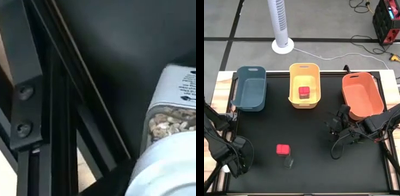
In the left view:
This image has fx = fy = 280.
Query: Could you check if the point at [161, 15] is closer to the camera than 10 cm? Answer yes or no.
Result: no
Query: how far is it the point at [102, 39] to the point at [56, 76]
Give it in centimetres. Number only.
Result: 4.1
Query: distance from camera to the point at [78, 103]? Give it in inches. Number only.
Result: 6.7
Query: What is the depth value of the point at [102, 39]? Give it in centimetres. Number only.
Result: 17.8
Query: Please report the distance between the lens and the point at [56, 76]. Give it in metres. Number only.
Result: 0.156
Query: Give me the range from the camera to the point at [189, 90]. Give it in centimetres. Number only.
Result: 11.0
